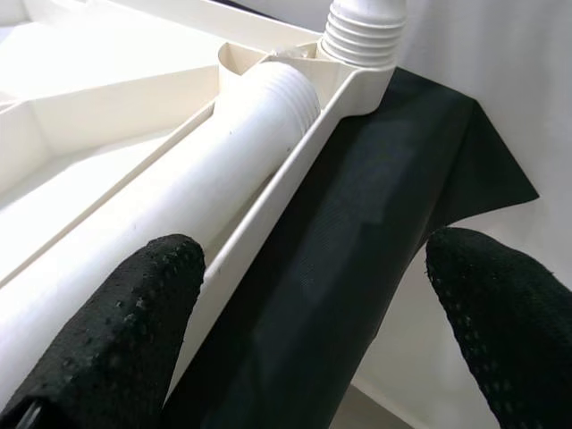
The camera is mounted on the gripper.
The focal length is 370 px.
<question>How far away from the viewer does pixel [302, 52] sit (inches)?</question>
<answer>10.7 in</answer>
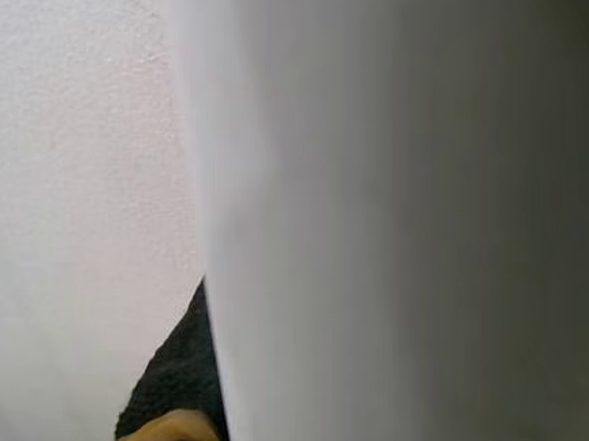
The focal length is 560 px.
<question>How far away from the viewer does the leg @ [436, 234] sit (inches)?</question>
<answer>3.3 in</answer>
